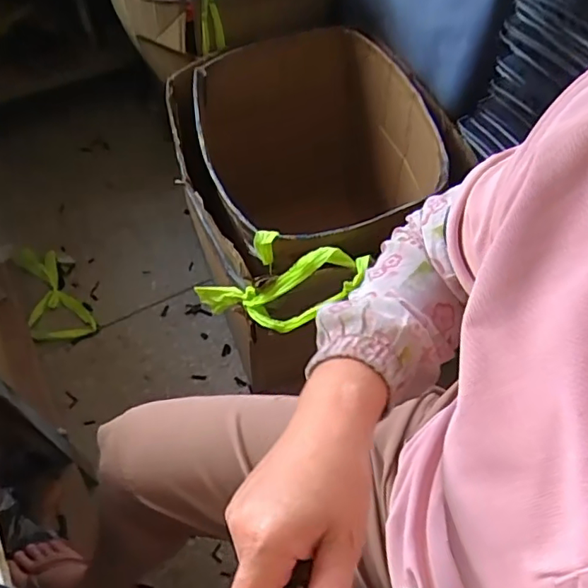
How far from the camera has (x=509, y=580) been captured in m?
0.280

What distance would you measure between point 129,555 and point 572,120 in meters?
0.668

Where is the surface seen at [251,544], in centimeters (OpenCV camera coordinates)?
(-2.1, 12.3, 27.4)

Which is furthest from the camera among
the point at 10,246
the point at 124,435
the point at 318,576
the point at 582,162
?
the point at 10,246

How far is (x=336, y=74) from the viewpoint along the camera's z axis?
1206mm

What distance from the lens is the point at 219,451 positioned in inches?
22.25

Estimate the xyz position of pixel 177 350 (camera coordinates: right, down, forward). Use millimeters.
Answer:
(-281, 136, 1321)

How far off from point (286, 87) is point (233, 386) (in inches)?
26.68

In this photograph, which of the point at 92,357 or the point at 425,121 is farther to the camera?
the point at 92,357

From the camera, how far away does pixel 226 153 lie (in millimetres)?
1208

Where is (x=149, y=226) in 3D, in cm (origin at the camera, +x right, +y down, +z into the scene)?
(-39.2, -18.3, 148.1)

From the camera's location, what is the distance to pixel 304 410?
0.338 meters

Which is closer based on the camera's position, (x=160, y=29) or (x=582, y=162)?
(x=582, y=162)

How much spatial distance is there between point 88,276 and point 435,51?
97.1 cm

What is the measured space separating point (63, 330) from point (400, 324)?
1.143 metres

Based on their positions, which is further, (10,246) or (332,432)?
(10,246)

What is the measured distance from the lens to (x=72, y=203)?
144.9 cm

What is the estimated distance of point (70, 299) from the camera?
1356 millimetres

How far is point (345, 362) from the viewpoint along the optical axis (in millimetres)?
344

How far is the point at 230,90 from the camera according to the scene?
1.063 meters

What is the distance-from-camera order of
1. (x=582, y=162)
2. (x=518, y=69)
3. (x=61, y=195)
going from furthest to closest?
(x=61, y=195)
(x=518, y=69)
(x=582, y=162)

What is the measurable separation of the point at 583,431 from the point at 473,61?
94.0 centimetres

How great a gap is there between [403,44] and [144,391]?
0.931 metres
